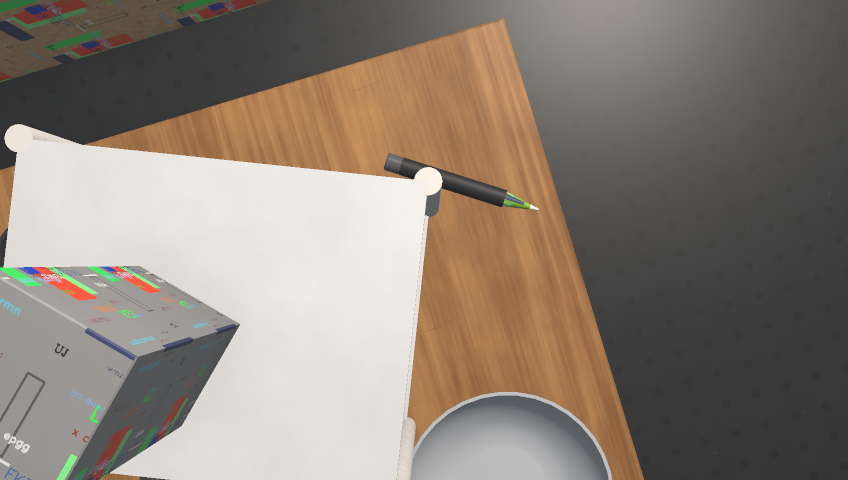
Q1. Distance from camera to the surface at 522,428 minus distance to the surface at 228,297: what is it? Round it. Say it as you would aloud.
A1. Twenty-six centimetres.

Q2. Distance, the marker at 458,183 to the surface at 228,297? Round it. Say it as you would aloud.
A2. Thirty-one centimetres.

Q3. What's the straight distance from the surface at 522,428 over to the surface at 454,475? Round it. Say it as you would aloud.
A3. Seven centimetres.

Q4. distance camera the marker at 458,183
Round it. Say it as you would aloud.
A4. Eighty-five centimetres.

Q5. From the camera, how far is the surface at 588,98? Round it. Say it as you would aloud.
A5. One hundred fifty-four centimetres.

